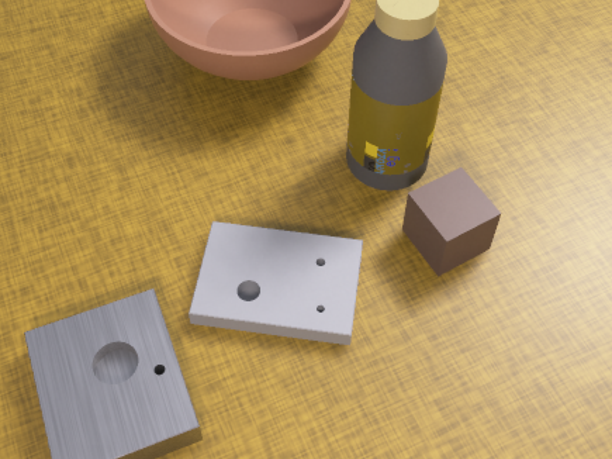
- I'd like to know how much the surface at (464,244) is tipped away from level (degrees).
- 90 degrees
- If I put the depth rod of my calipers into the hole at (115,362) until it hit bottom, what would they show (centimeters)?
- 0.9 centimetres
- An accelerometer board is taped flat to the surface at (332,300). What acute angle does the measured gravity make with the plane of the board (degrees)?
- 89 degrees
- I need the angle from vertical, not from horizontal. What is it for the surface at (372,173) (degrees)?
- 1 degree
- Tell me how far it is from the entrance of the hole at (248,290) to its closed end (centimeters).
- 1.0 centimetres
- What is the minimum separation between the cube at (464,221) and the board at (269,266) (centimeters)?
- 2.7 centimetres
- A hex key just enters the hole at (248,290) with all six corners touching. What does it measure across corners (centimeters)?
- 1.2 centimetres
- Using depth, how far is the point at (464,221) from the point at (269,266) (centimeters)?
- 10.3 centimetres
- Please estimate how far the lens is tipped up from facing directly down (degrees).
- 33 degrees
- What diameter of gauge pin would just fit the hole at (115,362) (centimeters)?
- 2.2 centimetres
